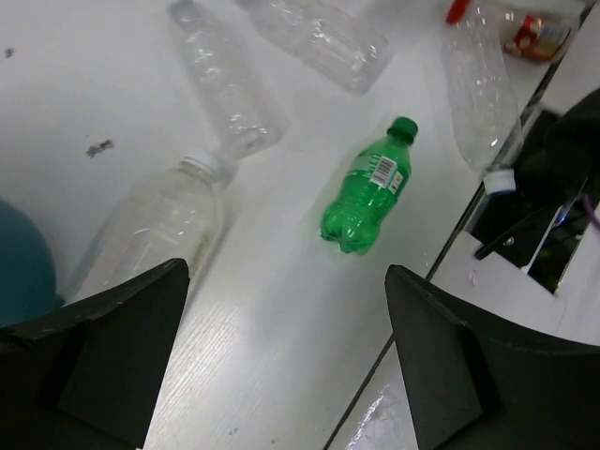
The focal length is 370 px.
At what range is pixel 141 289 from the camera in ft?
0.352

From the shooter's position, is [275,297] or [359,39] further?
[359,39]

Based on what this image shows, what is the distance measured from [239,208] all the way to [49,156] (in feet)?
0.725

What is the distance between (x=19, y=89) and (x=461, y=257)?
0.543 meters

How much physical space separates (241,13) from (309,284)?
353mm

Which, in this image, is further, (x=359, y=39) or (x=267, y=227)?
(x=359, y=39)

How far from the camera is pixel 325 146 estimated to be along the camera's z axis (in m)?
0.435

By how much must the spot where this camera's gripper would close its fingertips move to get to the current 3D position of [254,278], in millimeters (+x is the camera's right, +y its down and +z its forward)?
(-43, 37, 245)

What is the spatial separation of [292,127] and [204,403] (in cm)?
31.4

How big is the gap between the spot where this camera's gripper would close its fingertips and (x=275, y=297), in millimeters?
250

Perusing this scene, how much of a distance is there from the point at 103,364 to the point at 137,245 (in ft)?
0.872

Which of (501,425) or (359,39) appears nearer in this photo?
(501,425)

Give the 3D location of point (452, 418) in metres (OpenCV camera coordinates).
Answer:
(0.036, 0.044, 0.085)

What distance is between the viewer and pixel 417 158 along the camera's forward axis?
44.0 centimetres

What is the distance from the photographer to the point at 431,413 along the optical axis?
0.323 feet

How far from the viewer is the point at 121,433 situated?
9.7cm

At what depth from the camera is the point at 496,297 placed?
0.406 m

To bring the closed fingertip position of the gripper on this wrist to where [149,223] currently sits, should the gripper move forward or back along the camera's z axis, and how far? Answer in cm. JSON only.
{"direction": "forward", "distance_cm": 19.2}

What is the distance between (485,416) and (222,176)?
14.95 inches

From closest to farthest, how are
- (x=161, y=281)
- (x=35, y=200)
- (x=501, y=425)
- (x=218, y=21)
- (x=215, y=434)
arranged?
(x=501, y=425)
(x=161, y=281)
(x=215, y=434)
(x=35, y=200)
(x=218, y=21)

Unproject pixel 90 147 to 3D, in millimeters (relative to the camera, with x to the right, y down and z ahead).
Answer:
(-237, -91, 413)

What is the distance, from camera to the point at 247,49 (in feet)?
1.495

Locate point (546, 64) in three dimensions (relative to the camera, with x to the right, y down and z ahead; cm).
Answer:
(32.7, -21.8, 48.3)

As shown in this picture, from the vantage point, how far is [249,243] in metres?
0.403

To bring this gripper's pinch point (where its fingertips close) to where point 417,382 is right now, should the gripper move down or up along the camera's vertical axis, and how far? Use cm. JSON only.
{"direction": "down", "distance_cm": 3.0}

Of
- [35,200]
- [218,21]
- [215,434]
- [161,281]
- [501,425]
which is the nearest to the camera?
[501,425]

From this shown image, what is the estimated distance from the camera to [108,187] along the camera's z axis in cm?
40.5
